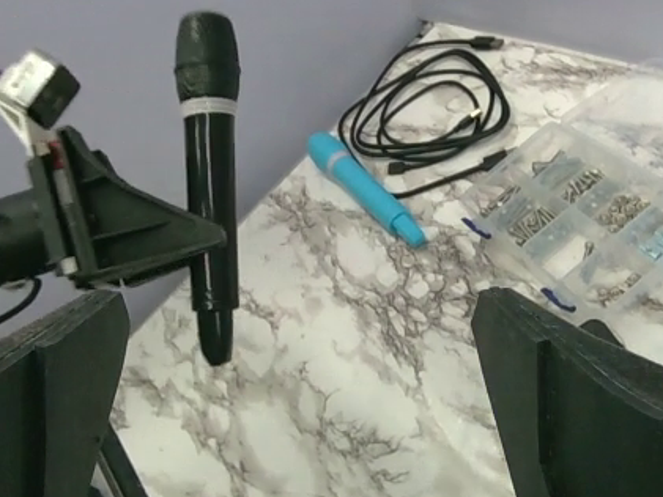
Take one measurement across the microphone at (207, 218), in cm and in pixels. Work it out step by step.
Physical span ≈ 22.3 cm
Edge pixels: (207, 13), (207, 359)
Span in the image = 359 - 13 = 346 px
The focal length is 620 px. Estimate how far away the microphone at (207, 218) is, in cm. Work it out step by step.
Distance = focal length * physical span / span in the image = 620 * 22.3 / 346 = 40.0 cm
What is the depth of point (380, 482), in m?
0.553
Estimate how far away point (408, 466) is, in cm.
54.9
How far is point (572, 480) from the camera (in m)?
0.092
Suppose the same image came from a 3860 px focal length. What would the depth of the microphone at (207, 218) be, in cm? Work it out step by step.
Distance = focal length * physical span / span in the image = 3860 * 22.3 / 346 = 248.8 cm
